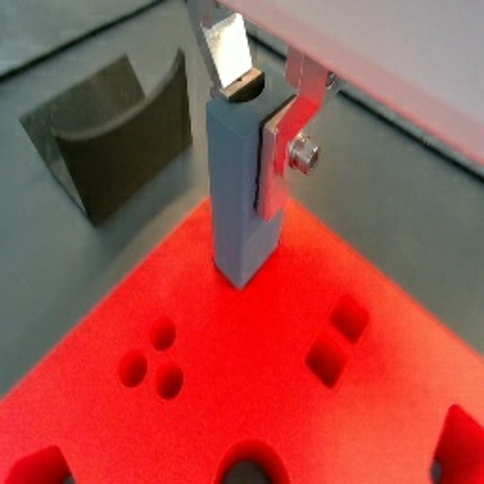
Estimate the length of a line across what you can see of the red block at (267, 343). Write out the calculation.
Actual size ~ 22.3 cm
Edges: (61, 343), (462, 343)
Size in the image = 462 - 61 = 401 px
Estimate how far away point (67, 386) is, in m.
0.151
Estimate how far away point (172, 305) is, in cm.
17.3
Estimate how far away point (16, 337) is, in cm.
21.5
